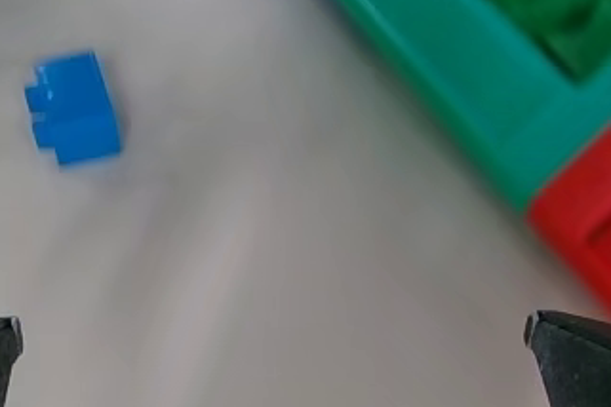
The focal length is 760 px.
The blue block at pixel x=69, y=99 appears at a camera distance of 22 cm.
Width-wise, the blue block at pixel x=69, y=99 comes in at 2 cm.
